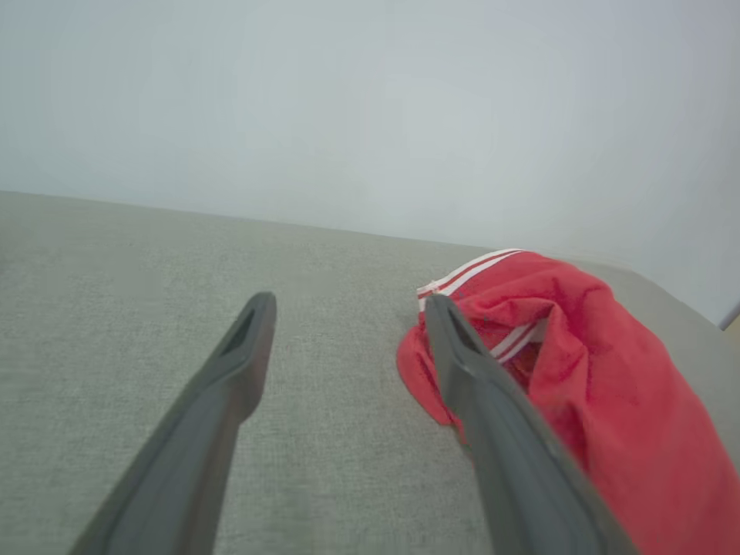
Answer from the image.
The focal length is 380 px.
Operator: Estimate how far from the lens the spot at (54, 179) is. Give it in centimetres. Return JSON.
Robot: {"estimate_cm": 49.2}
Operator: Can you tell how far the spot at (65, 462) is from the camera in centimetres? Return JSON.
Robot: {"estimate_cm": 15.5}
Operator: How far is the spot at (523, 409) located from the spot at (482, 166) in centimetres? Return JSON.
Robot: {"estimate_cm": 67.1}
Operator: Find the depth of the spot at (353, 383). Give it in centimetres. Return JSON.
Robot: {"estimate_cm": 24.3}
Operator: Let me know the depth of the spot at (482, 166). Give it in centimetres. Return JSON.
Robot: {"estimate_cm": 68.4}
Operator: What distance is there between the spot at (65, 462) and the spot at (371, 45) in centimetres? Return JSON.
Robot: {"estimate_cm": 58.0}
